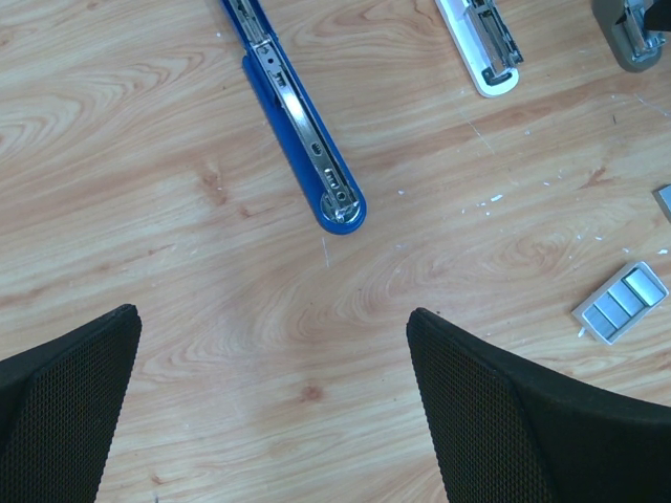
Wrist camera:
### Is the small pale grey staple box at [628, 296] small enough across to fit a 2 cm opening?
no

### How long is the small pale grey staple box at [628, 296] at its longest point? Give it in cm. Use a full sentence.
The longest side of the small pale grey staple box at [628, 296] is approximately 6.0 cm.

### Distance of the small pale grey staple box at [628, 296] relative to the blue stapler at [326, 180]? Give it in cm. Use a full sentence.
The direct distance between the blue stapler at [326, 180] and the small pale grey staple box at [628, 296] works out to 23.0 cm.

